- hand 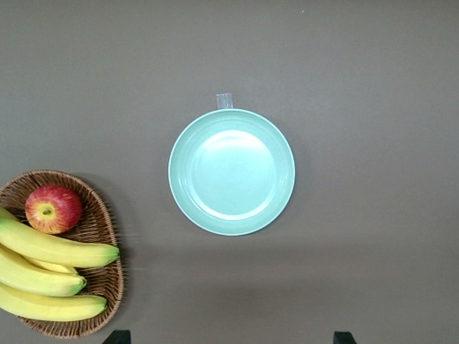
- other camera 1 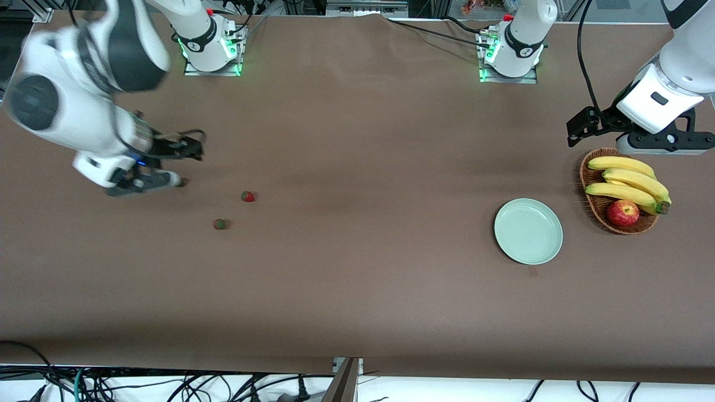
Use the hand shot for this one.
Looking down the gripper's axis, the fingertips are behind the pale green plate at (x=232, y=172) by 39.6 centimetres.
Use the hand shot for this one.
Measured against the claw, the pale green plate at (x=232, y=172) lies left.
